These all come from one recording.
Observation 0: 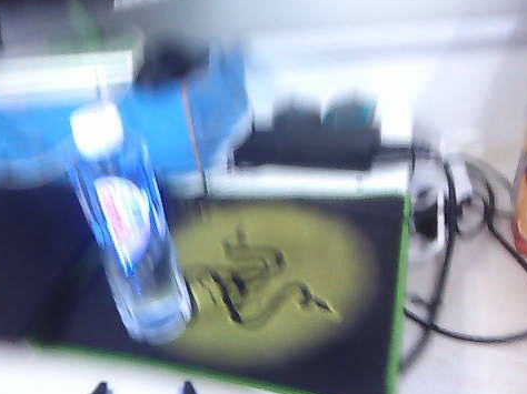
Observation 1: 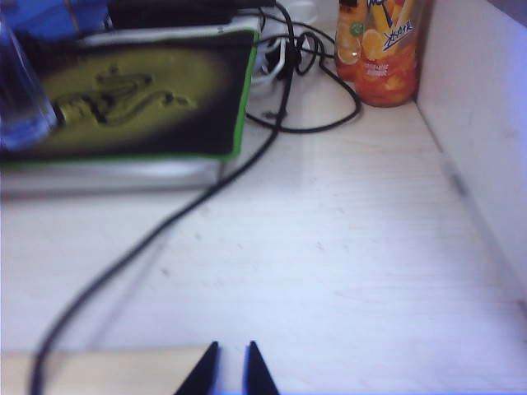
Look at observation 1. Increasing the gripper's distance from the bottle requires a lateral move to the left.
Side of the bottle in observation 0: left.
